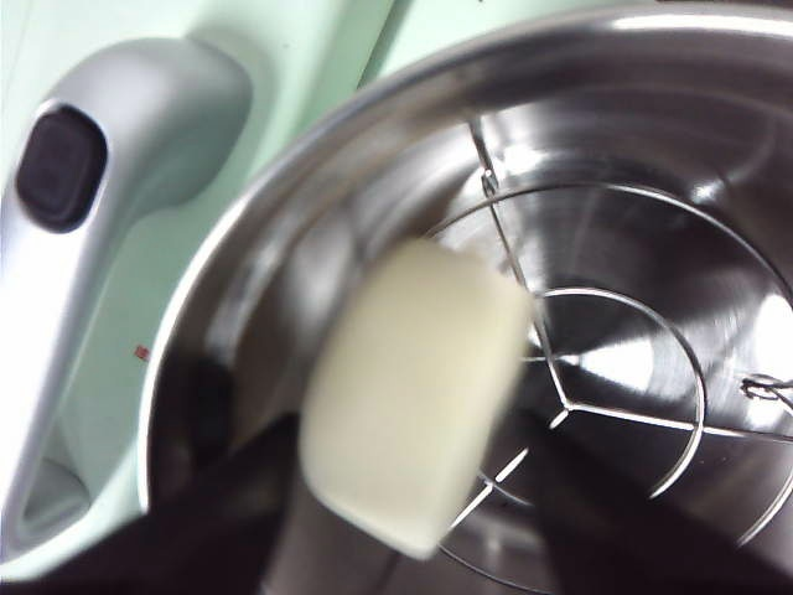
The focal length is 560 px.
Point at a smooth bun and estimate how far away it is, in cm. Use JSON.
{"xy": [416, 389], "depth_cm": 10.2}
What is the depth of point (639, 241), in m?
0.13
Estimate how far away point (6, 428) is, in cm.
12.2
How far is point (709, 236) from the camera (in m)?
0.13
